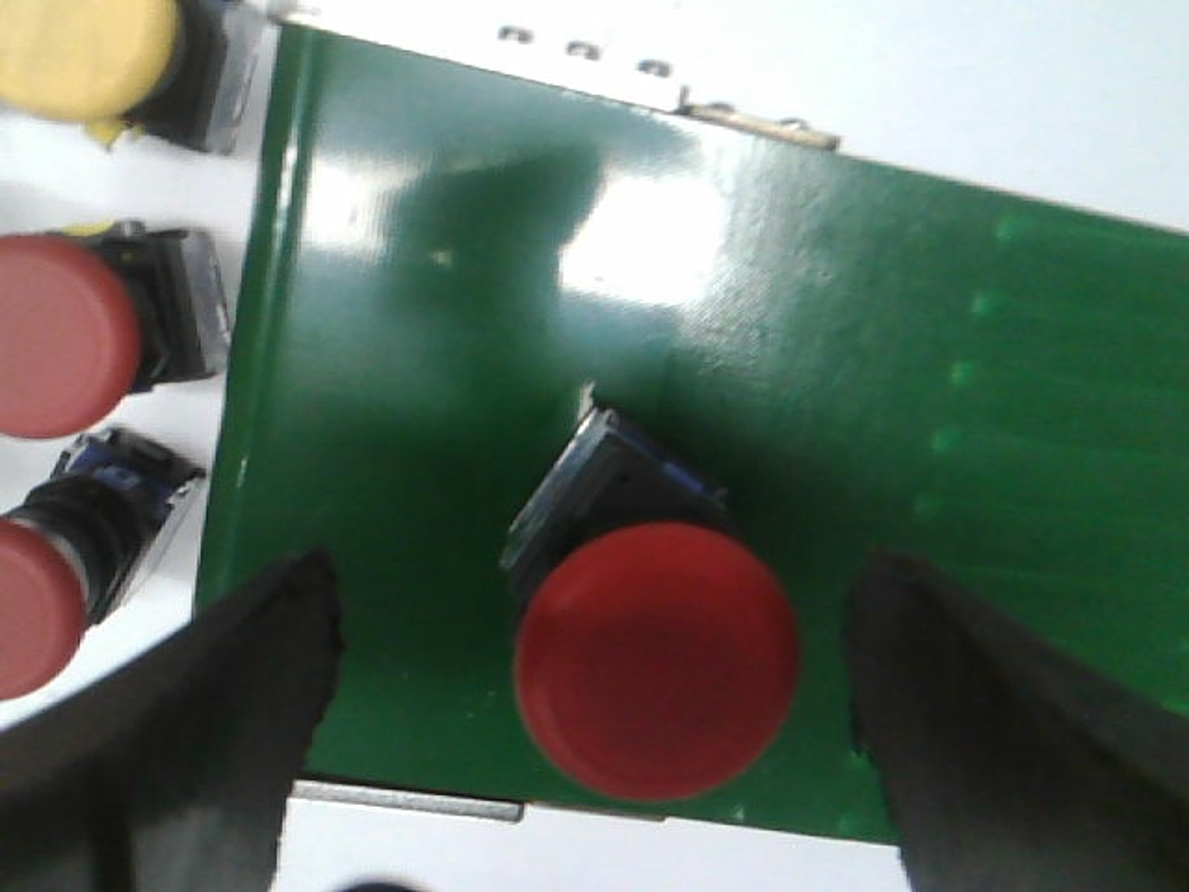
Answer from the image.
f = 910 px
<question>Suppose someone rolled the yellow button at 80,60 directly at the red button at 658,655. Would it head toward the right or left of the photo?</question>
<answer>Right.</answer>
<question>Which side of the photo, bottom or top, should a crop start from so that the yellow button at 80,60 disappears before the red button at 658,655?</question>
<answer>Top.</answer>
<question>After rotating the image 360 degrees, does the red button at 658,655 appear to the left of the yellow button at 80,60?</question>
<answer>No.</answer>
